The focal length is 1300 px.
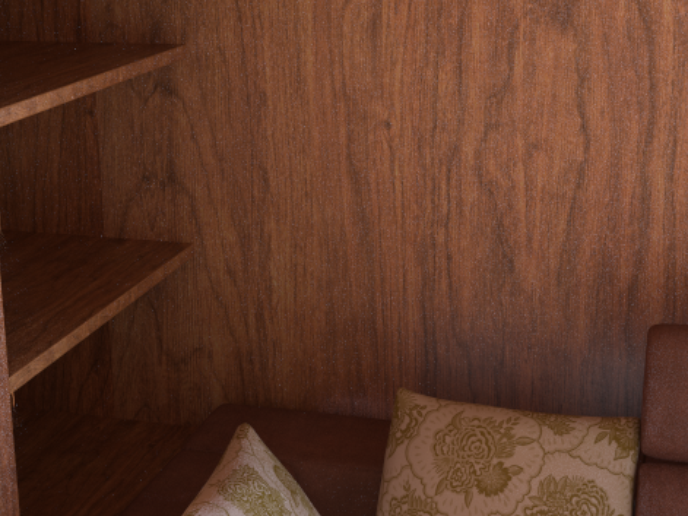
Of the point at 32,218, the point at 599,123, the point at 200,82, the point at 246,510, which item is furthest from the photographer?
the point at 32,218

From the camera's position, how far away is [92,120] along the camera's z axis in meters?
2.44

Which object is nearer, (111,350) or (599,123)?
(599,123)

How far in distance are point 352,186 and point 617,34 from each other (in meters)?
0.53

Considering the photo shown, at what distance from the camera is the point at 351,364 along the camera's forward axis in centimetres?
244

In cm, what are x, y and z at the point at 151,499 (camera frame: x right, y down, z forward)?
(-32, 39, 213)

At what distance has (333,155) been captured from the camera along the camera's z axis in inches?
91.7

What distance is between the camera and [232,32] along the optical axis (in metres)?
2.31

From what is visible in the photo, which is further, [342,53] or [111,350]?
[111,350]

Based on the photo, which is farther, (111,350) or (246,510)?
(111,350)

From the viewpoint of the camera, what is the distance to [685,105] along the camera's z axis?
214 centimetres

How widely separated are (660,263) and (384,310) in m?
0.50

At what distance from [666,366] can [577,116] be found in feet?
1.46

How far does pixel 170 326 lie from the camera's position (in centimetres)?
252

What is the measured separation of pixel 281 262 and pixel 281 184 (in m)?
0.15

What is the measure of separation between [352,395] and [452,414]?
363 mm

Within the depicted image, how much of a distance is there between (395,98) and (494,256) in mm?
329

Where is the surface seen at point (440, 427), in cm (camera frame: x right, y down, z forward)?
(16, 27, 212)

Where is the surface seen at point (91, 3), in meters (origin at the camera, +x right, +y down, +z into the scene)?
(-0.47, -0.47, 2.37)

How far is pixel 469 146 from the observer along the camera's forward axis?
226 centimetres

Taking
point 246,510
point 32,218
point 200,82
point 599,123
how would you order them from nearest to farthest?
1. point 246,510
2. point 599,123
3. point 200,82
4. point 32,218

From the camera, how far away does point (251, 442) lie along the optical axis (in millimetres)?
2018

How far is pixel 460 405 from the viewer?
2.15 meters
